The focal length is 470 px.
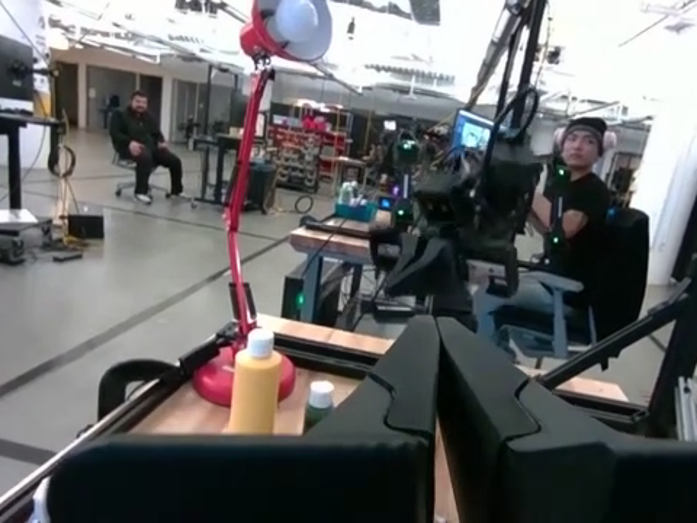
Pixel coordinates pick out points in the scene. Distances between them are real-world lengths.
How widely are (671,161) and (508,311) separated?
342.0 centimetres

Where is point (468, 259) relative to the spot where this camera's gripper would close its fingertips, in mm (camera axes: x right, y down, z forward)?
(106, -22, 377)

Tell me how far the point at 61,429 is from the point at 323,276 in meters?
1.311

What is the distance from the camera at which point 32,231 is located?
4439 millimetres

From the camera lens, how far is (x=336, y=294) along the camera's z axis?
2743 millimetres

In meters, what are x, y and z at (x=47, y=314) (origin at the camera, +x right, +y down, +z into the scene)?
(-1.954, 0.347, 3.235)

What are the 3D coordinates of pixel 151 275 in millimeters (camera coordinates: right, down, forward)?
(-1647, 118, 4127)

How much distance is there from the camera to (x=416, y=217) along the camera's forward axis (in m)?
0.535

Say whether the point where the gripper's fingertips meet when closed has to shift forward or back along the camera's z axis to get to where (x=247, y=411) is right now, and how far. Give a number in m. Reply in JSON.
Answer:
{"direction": "forward", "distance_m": 0.425}

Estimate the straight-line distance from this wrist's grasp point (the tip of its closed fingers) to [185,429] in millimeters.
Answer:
597

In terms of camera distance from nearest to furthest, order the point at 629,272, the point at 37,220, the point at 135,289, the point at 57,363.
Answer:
the point at 629,272, the point at 57,363, the point at 135,289, the point at 37,220

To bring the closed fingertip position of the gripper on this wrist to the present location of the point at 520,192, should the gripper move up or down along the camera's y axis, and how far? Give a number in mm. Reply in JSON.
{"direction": "up", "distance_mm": 95}

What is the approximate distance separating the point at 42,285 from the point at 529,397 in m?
4.266

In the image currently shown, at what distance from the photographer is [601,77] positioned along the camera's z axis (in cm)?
453.8

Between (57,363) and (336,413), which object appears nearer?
(336,413)

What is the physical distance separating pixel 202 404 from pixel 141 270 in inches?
152.23

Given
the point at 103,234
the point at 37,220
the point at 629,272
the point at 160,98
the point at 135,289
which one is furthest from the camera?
the point at 160,98

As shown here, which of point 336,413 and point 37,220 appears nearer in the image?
point 336,413

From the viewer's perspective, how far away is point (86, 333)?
120.02 inches

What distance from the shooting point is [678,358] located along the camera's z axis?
68.5 centimetres

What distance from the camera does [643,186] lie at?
4.354 m

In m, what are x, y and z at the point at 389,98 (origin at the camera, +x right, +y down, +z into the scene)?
(0.465, -1.795, 5.162)

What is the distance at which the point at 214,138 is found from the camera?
5565 millimetres

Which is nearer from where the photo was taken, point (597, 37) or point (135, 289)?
point (135, 289)

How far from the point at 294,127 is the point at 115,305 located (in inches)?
111.10

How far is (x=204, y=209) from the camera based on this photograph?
623.2cm

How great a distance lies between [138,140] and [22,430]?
392.7 cm
